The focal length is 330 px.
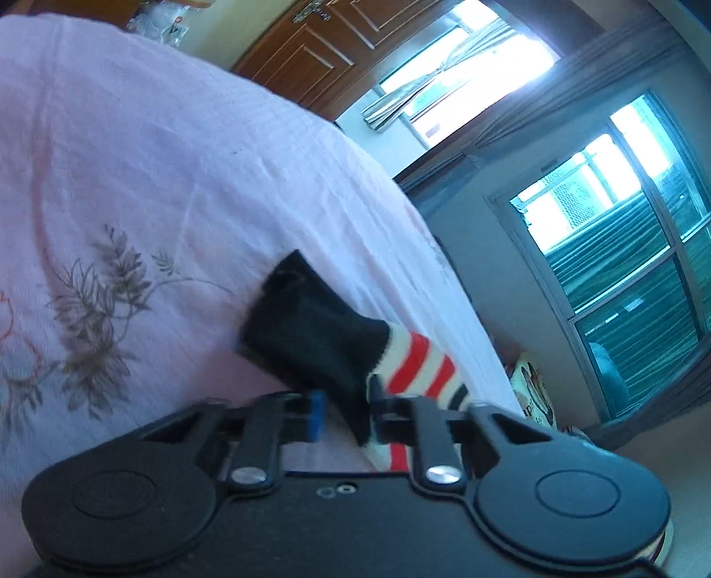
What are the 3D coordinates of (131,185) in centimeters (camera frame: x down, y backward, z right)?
(-5.1, -11.3, -9.4)

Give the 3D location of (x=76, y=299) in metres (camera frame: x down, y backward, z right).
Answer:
(-0.001, -0.080, -0.088)

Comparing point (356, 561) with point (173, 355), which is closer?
point (356, 561)

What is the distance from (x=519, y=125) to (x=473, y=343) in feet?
4.871

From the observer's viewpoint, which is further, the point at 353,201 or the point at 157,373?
the point at 353,201

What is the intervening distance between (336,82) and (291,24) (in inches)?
22.56

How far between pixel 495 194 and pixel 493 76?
6.803ft

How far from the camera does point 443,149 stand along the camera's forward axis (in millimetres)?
1553

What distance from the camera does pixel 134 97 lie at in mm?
130

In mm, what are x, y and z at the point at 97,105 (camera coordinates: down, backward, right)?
(-100, -107, -127)

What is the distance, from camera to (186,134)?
0.155 m

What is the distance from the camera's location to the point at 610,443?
144.0 centimetres

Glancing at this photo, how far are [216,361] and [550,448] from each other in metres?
0.113

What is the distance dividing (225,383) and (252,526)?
0.074 m

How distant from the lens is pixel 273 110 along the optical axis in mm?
262

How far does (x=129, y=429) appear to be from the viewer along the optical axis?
0.256ft

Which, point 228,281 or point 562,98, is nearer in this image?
point 228,281

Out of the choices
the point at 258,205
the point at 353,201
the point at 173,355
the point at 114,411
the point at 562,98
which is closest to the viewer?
the point at 114,411

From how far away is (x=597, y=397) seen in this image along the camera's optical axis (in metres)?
1.518

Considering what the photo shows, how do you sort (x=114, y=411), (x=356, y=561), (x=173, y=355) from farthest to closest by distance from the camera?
(x=173, y=355) > (x=114, y=411) > (x=356, y=561)

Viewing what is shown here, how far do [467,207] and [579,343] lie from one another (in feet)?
3.342

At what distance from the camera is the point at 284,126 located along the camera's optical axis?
0.264 metres

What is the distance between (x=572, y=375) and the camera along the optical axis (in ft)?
5.134
